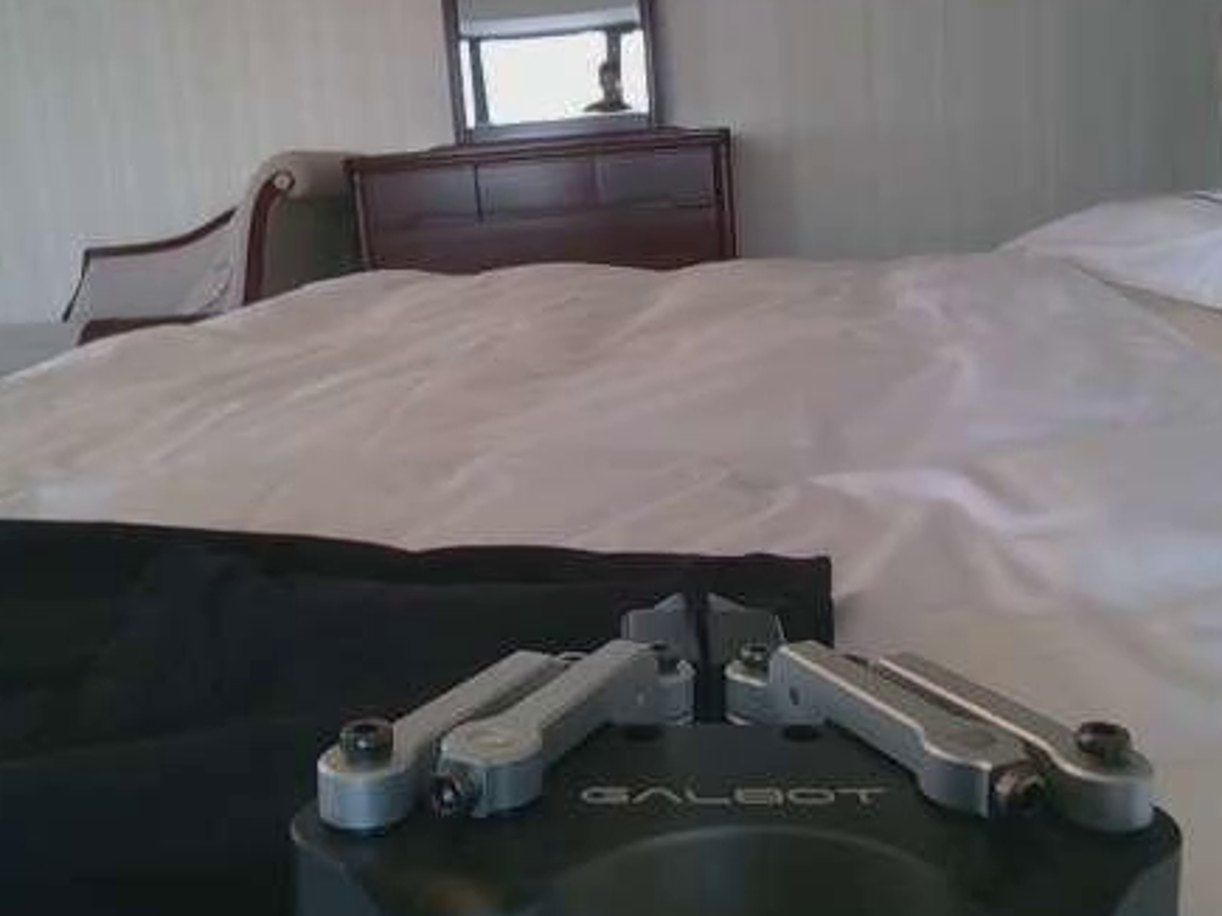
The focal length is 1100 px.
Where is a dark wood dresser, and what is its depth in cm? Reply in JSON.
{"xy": [644, 198], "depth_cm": 325.7}
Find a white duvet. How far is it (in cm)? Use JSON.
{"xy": [1082, 487], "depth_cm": 50.9}
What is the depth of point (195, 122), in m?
3.860
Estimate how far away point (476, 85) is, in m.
3.705
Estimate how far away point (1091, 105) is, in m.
3.506
